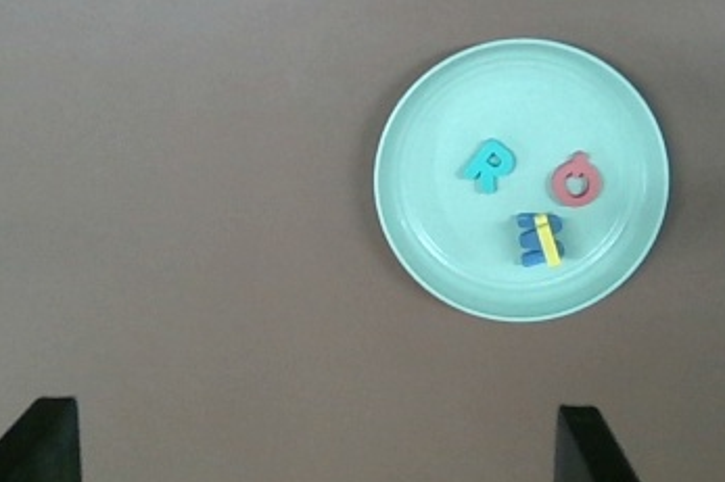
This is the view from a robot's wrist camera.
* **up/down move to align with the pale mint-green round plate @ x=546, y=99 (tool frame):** 5.5 cm up
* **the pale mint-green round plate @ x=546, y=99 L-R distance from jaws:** 13.2 cm right
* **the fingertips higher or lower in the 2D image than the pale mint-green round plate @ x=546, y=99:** lower
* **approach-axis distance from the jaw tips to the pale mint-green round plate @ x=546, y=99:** 40.5 cm
